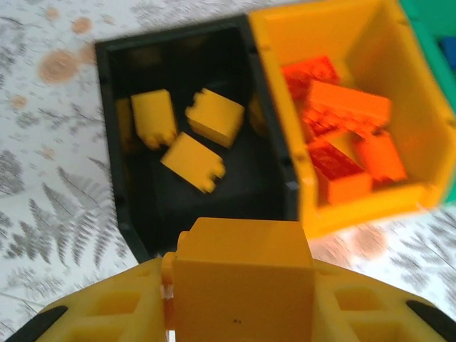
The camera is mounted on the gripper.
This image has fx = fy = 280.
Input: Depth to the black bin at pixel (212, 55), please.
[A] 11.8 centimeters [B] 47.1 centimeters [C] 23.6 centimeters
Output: C
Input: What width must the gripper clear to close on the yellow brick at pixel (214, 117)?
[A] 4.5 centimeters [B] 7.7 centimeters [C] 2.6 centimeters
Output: A
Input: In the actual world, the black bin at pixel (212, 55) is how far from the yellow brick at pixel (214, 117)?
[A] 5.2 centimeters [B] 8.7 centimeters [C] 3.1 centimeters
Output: A
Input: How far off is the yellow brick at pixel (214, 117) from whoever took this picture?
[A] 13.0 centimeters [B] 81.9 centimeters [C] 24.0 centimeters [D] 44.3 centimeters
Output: C
